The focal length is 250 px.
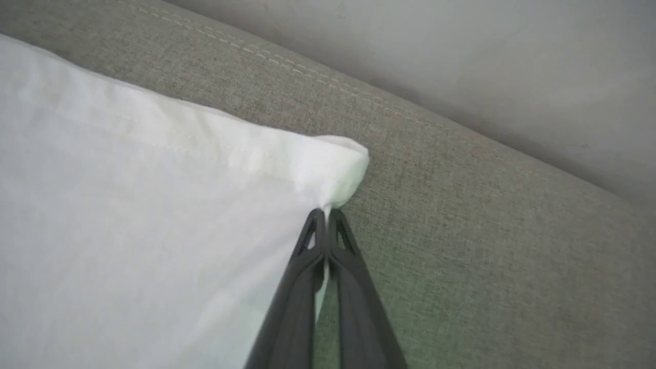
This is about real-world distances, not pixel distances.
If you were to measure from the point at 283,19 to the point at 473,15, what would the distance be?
12.9 cm

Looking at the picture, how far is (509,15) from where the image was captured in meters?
0.132

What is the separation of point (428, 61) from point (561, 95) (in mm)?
90

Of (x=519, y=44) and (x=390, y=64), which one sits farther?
(x=390, y=64)

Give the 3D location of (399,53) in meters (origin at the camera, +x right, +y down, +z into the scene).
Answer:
(0.052, -0.093, 0.180)

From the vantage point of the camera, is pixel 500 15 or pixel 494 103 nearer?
pixel 500 15

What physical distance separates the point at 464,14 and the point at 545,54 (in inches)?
2.13

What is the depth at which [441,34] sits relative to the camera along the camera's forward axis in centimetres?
15.4

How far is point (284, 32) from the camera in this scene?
202 millimetres

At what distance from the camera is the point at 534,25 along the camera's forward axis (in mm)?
132

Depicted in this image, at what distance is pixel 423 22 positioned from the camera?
0.495 ft

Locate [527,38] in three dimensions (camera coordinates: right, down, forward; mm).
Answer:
(114, -83, 139)

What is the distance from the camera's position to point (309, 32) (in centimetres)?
19.3

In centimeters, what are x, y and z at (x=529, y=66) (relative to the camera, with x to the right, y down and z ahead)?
(12.6, -7.3, 15.3)

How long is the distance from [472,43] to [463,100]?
5.6cm

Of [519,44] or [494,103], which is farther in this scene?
[494,103]

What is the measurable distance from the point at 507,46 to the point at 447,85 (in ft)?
0.160

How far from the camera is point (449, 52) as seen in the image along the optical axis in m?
0.164

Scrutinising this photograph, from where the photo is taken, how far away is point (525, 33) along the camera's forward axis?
137 millimetres

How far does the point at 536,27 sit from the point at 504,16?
1.9 cm

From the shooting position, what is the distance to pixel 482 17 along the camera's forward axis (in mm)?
138
